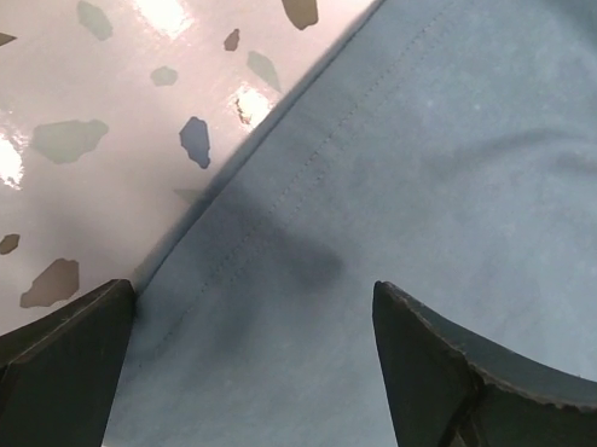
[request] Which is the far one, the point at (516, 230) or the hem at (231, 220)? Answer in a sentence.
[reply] In this photo, of the point at (516, 230) and the hem at (231, 220), the more distant one is the point at (516, 230).
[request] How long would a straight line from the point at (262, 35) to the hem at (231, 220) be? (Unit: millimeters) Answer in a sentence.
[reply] Measured point to point, the point at (262, 35) and the hem at (231, 220) are 59 millimeters apart.
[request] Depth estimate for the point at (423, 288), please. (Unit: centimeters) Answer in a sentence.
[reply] Seen from the camera, the point at (423, 288) lies at a depth of 18 centimeters.
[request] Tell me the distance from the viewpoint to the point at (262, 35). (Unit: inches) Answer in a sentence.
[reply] Relative to the camera, the point at (262, 35) sits at a depth of 6 inches.
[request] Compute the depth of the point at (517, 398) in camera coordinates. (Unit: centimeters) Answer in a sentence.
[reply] The estimated depth of the point at (517, 398) from the camera is 7 centimeters.
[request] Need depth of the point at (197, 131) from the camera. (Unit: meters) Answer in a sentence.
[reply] The camera is separated from the point at (197, 131) by 0.14 meters.
